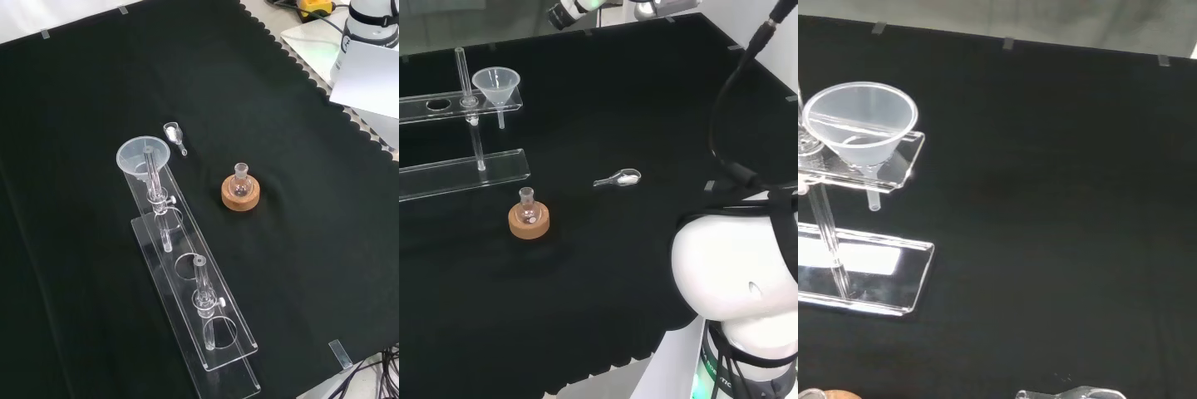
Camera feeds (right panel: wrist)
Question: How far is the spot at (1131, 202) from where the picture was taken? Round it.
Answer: About 68 cm from the camera.

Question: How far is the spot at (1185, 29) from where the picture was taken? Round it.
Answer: About 121 cm from the camera.

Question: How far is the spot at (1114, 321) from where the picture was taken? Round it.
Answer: About 54 cm from the camera.

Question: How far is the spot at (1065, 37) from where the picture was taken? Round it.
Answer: About 124 cm from the camera.

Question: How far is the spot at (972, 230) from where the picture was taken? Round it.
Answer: About 63 cm from the camera.

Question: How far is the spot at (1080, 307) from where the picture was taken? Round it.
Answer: About 55 cm from the camera.

